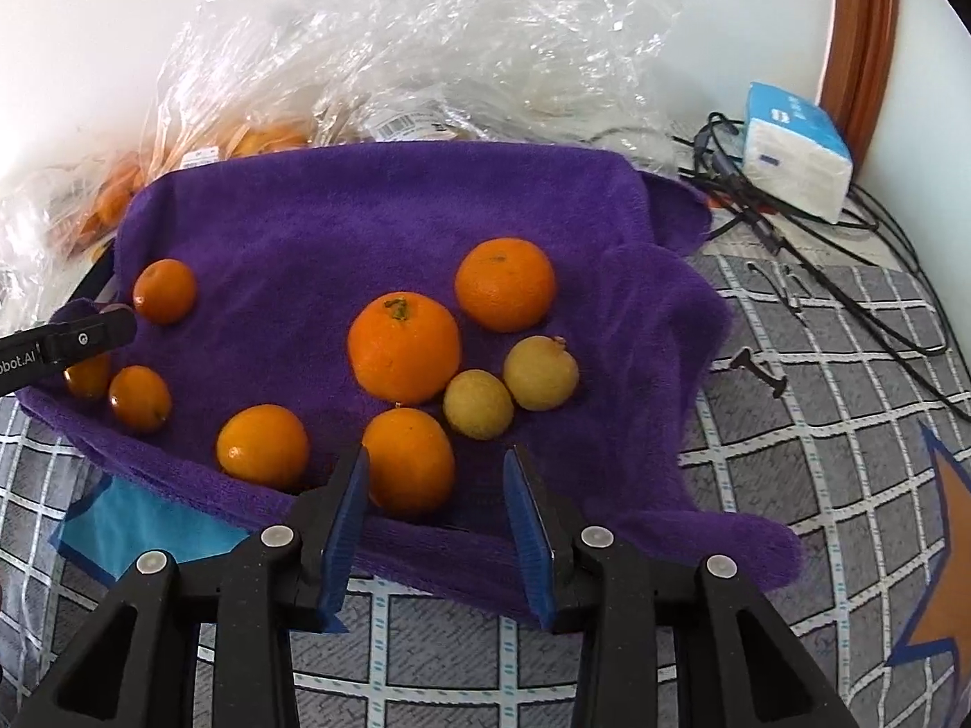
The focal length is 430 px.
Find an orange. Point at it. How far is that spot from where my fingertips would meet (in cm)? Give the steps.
Where the fingertips would meet: pixel (439, 465), depth ≈ 12.9 cm
Orange: pixel (403, 342), depth ≈ 14.5 cm
Ahead = object depth - fingertip depth = 14.5 - 12.9 = 1.6 cm
Right of the fingertips ≈ -1.2 cm
Down from the fingertips ≈ -3.8 cm
Straight-line distance = √(ahead² + right² + down²) = √(1.6² + (-1.2)² + (-3.8)²) = 4.3 cm
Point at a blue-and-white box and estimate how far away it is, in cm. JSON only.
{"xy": [776, 145], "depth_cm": 20.2}
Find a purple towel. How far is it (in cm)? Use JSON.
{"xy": [291, 239], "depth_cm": 24.0}
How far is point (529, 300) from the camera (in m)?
0.162
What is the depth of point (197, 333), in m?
0.204
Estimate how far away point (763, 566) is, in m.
0.082
